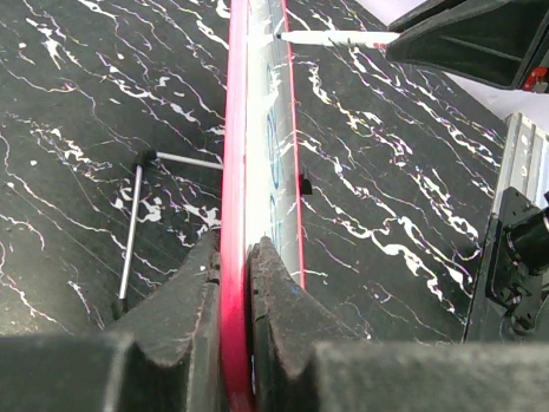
> Depth of the thin metal rod at <130, 239> from the viewer?
39.7 cm.
> Depth of the surface at <157, 331> from the viewer?
7.7 cm.
> Depth of the board at <259, 133> from the viewer?
14.9 cm.
> Depth of the surface at <402, 248> from the viewer?
54.8 cm.
> Depth of the surface at <371, 216> from the viewer?
54.8 cm.
> Depth of the surface at <76, 181> from the viewer?
39.8 cm.
> Taking 100 cm as the threshold, is the surface at <66, 125> beyond it from the camera?
No.
> The board at <259, 133> is how far from the thin metal rod at <130, 239>?
27.5 cm.
